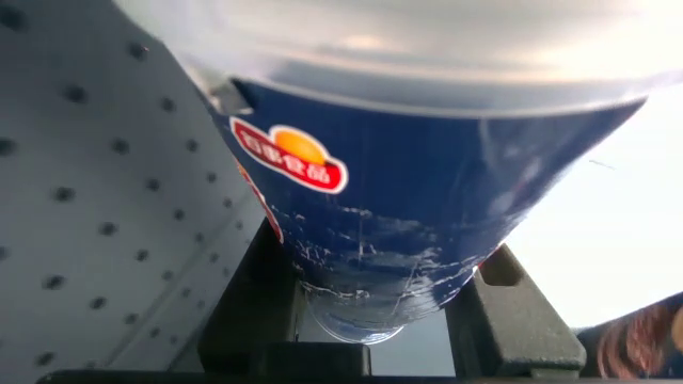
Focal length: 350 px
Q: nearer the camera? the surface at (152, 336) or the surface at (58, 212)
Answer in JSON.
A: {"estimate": "surface at (58, 212)"}
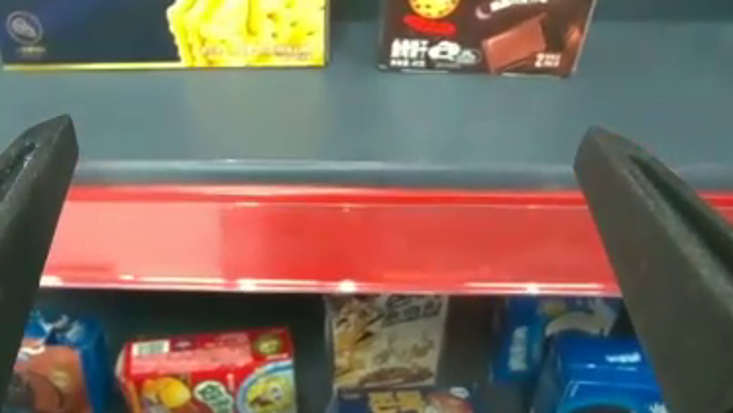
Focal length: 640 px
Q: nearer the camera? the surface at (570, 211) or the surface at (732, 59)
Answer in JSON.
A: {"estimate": "surface at (570, 211)"}
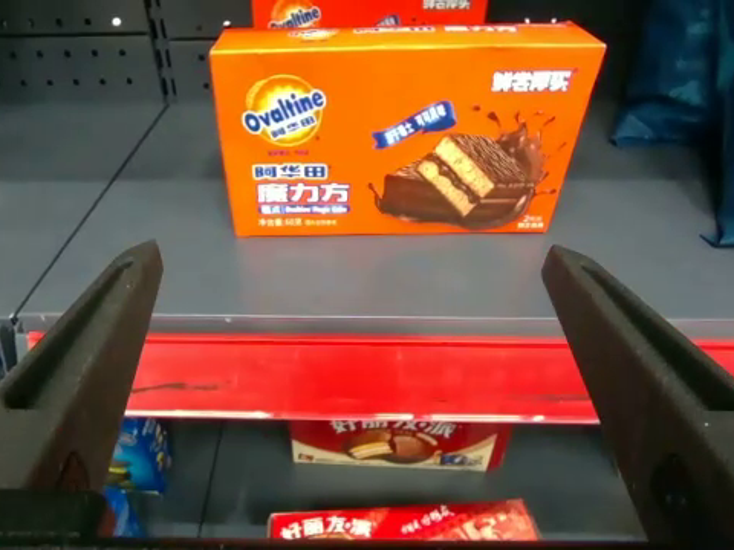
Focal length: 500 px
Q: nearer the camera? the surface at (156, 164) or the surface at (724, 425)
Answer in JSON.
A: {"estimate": "surface at (724, 425)"}
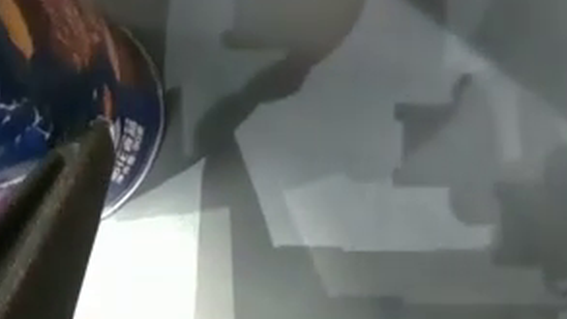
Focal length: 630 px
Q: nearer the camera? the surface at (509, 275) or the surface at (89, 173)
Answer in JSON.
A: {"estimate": "surface at (89, 173)"}
